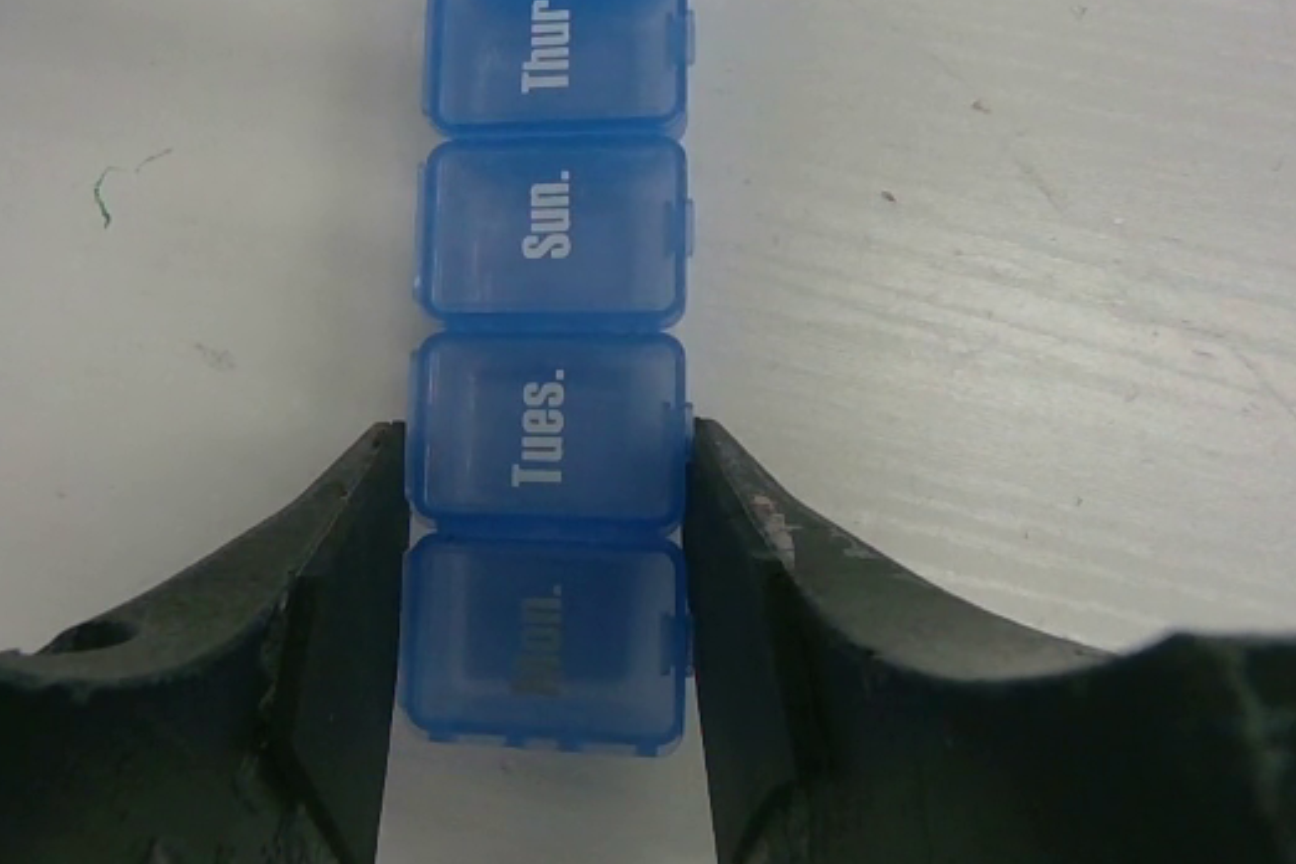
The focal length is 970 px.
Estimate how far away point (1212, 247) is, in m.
0.148
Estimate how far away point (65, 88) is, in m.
0.182
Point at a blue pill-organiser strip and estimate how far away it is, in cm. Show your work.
Location: (532, 641)
Opposite edges: (541, 740), (548, 546)
Apparent size = √((548 - 541)² + (740 - 546)²) = 194 px
True size ≈ 2.6 cm
Distance from the camera = focal length · true size / apparent size = 970 · 2.6 / 194 = 13.0 cm
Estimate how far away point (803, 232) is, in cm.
15.8
